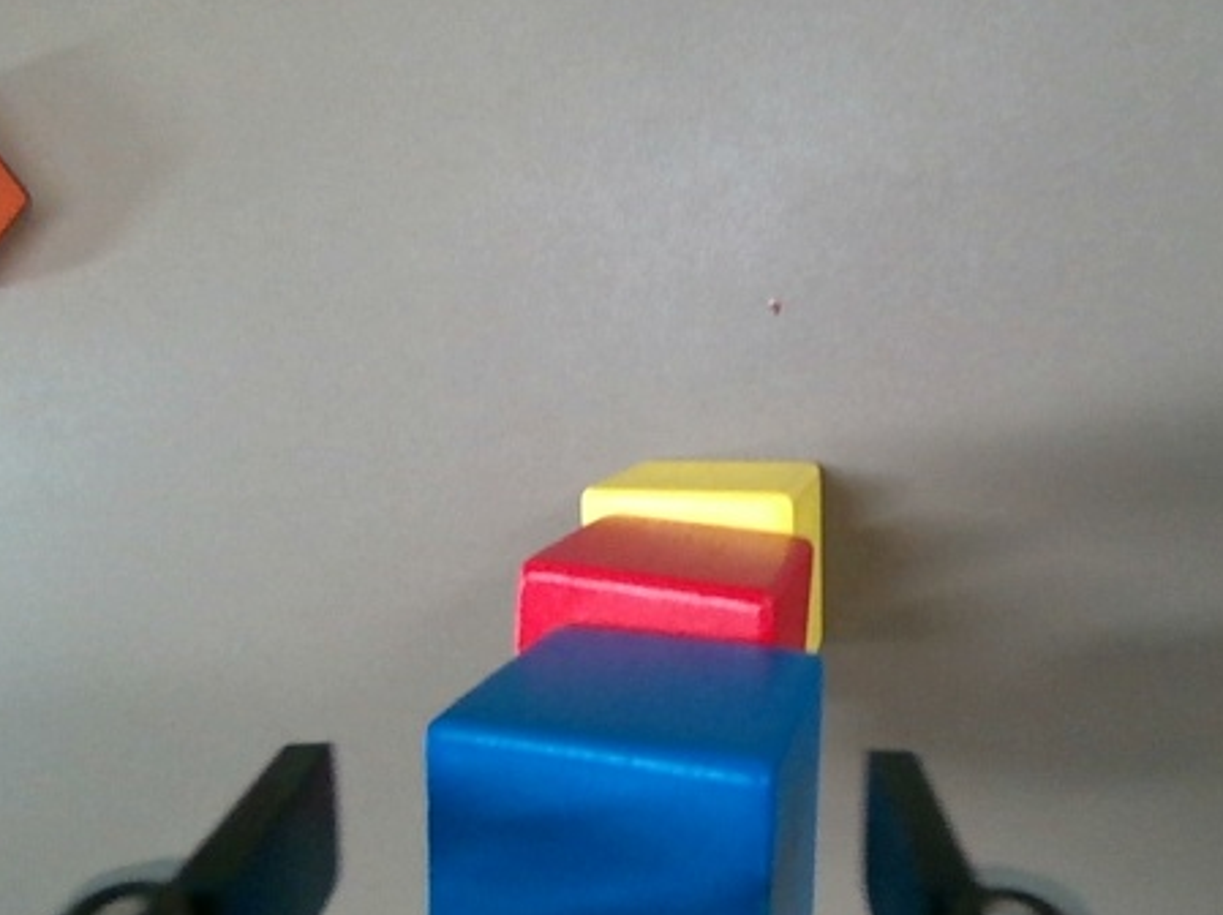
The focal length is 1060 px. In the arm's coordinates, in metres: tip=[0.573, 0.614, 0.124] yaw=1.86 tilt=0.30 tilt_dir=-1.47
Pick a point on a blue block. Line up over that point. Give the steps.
Blue block: pixel (627, 777)
Where the gripper would land: (610, 790)
Error right in the picture ≈ 0.011 m
Error up in the picture ≈ 0.013 m
Picture right, in the arm's axes = (cos(yaw), sin(yaw)) = (cos(1.86), sin(1.86)) = (-0.285, 0.958)
Picture up, in the arm's axes = (-sin(yaw), cos(yaw)) = (-0.958, -0.285)
Move = error right * picture right + error up * picture up = 0.011 * (-0.285, 0.958) + 0.013 * (-0.958, -0.285) = (-0.016, 0.007) m
New position = tip + move = (0.573, 0.614) + (-0.016, 0.007) = (0.557, 0.621) m
Distance to move = sqrt((-0.016)^2 + 0.007^2) = 0.017 m
Already lined up (within 0.02 m)? 0.017 < 0.02, so yes
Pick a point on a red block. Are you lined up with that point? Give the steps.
Red block: pixel (633, 573)
Where the gripper would land: (610, 790)
Error right in the picture ≈ -0.007 m (measured parallel to the ground, though from here the point appears right of the landing spot)
Error up in the picture ≈ 0.027 m
Picture right, in the arm's axes = (cos(yaw), sin(yaw)) = (cos(1.86), sin(1.86)) = (-0.285, 0.958)
Picture up, in the arm's axes = (-sin(yaw), cos(yaw)) = (-0.958, -0.285)
Move = error right * picture right + error up * picture up = -0.007 * (-0.285, 0.958) + 0.027 * (-0.958, -0.285) = (-0.024, -0.014) m
New position = tip + move = (0.573, 0.614) + (-0.024, -0.014) = (0.549, 0.600) m
Distance to move = sqrt((-0.024)^2 + (-0.014)^2) = 0.028 m
Lined up (within 0.02 m)? 0.028 >= 0.02, so no
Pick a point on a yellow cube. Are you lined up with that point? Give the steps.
Yellow cube: pixel (747, 496)
Where the gripper would land: (610, 790)
Error right in the picture ≈ 0.004 m
Error up in the picture ≈ 0.035 m
Picture right, in the arm's axes = (cos(yaw), sin(yaw)) = (cos(1.86), sin(1.86)) = (-0.285, 0.958)
Picture up, in the arm's axes = (-sin(yaw), cos(yaw)) = (-0.958, -0.285)
Move = error right * picture right + error up * picture up = 0.004 * (-0.285, 0.958) + 0.035 * (-0.958, -0.285) = (-0.035, -0.006) m
New position = tip + move = (0.573, 0.614) + (-0.035, -0.006) = (0.538, 0.608) m
Distance to move = sqrt((-0.035)^2 + (-0.006)^2) = 0.036 m
Lined up (within 0.02 m)? 0.036 >= 0.02, so no
